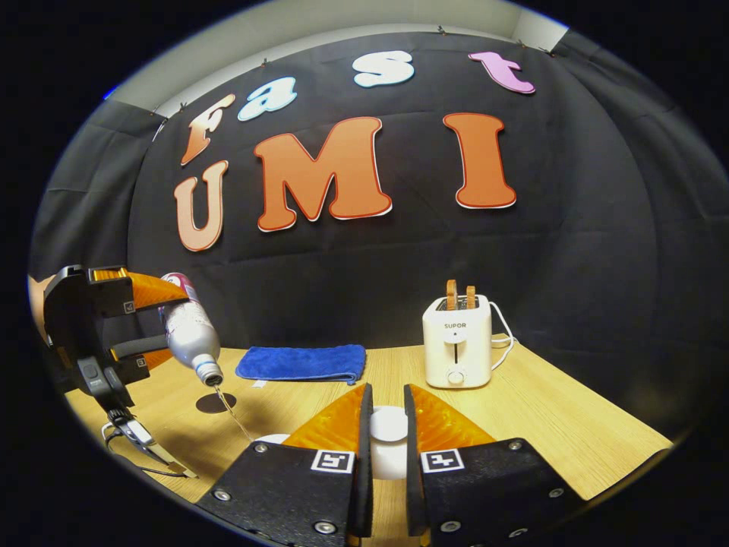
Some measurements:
(1) From the camera's point of view, which is nearer: point (185, 255) or point (563, 374)?
Solution: point (563, 374)
(2) the depth at point (263, 130) in mm? Digits only.
Solution: 580
(3) Need depth of point (291, 156) from the camera. (Unit: mm) Digits only.
Solution: 572
